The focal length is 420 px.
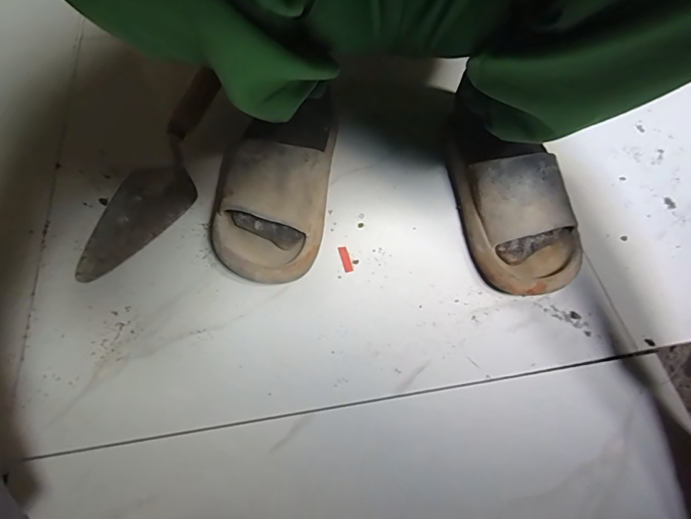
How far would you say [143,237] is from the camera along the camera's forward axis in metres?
0.470

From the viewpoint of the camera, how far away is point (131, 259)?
0.458 metres

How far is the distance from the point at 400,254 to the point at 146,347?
11.19 inches

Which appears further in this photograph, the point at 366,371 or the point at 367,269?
the point at 367,269

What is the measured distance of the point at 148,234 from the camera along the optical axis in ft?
1.550

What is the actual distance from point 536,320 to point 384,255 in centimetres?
17.9

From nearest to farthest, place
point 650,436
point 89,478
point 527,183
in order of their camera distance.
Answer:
point 89,478 → point 650,436 → point 527,183

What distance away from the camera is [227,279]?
45.2 centimetres

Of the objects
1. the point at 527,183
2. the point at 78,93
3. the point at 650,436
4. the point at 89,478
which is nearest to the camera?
the point at 89,478

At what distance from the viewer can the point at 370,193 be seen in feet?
1.729

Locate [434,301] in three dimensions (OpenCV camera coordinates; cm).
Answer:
(9.6, 4.6, 45.1)

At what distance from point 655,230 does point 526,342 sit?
24.3 centimetres

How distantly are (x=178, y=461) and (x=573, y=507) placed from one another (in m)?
0.347

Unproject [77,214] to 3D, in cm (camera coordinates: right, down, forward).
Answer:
(-31.2, -5.2, 48.6)

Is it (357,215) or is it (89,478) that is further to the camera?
(357,215)

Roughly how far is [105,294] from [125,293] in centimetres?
2.0

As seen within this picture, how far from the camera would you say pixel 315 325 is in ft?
1.424

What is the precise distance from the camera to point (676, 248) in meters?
0.502

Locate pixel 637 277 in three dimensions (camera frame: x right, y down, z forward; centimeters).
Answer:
(34.1, 2.1, 48.7)

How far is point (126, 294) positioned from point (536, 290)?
0.431 meters

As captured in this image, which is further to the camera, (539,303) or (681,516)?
(539,303)

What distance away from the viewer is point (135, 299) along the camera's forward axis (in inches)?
17.26

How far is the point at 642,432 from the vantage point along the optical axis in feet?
1.268
